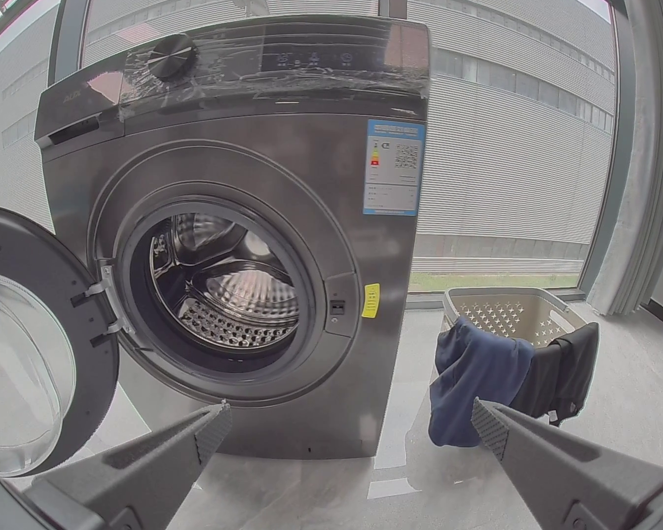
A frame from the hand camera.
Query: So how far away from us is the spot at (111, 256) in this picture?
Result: 13.4 inches
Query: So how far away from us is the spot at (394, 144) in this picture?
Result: 10.8 inches
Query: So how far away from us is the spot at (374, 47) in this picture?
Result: 9.0 inches
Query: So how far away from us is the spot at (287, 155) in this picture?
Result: 11.1 inches
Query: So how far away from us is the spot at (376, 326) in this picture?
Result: 14.6 inches
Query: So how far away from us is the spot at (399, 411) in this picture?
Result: 26.8 inches
